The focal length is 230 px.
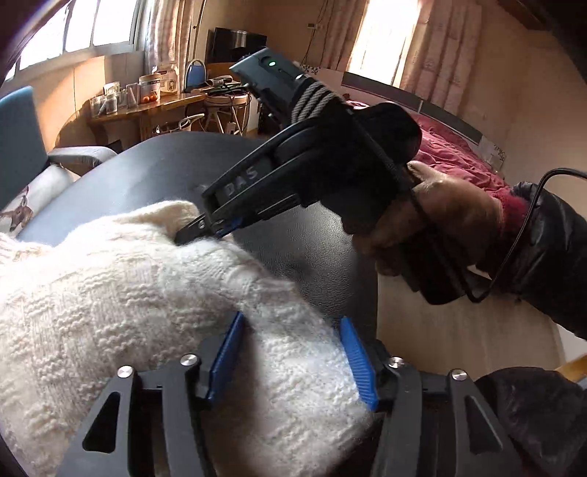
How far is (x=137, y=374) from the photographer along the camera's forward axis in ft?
0.213

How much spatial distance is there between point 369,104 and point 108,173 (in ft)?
8.630

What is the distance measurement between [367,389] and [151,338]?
0.312 ft

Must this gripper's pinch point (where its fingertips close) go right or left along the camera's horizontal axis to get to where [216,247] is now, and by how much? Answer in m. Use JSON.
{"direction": "left", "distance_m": 0.051}

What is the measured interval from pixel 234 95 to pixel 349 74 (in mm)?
1515

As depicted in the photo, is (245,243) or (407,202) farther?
(245,243)

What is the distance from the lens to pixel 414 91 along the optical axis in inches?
70.27

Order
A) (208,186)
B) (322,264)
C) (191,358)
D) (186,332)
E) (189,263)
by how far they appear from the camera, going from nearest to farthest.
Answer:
1. (191,358)
2. (186,332)
3. (189,263)
4. (322,264)
5. (208,186)

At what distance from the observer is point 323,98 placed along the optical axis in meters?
0.101

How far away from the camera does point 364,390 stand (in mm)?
76

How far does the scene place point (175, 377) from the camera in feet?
0.211

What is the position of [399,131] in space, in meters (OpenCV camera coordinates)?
(0.055, -0.065, 0.095)

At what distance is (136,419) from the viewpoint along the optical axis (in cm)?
4.7

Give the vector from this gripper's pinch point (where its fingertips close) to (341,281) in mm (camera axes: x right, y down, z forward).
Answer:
(48, -10, 91)

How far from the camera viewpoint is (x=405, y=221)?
11.1cm

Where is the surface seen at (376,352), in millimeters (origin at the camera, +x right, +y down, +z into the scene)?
(35, 41, 86)

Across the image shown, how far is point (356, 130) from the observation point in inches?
3.88

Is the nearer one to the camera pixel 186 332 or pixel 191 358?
pixel 191 358

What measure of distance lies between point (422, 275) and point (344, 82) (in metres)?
2.711

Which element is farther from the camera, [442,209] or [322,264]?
[322,264]

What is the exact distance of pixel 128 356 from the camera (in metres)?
0.073

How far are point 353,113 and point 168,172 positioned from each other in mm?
334

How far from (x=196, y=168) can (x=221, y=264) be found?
280 mm

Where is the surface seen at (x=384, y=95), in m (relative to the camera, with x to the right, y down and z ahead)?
(1.030, -1.822, 1.918)

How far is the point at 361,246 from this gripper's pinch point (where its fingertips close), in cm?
6.2

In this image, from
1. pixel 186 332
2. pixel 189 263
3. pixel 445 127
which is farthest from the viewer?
pixel 445 127

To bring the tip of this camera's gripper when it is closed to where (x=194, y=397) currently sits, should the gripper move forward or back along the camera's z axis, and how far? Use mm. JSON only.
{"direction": "back", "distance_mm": 71}
